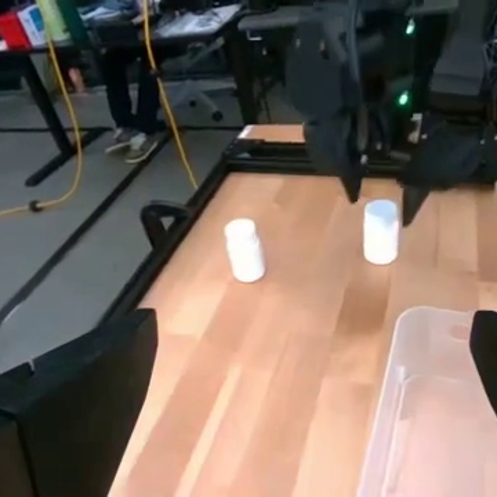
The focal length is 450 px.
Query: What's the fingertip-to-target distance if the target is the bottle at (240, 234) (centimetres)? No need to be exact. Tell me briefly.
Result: 41 centimetres.
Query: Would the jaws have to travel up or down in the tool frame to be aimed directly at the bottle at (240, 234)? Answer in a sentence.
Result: The gripper should go down.
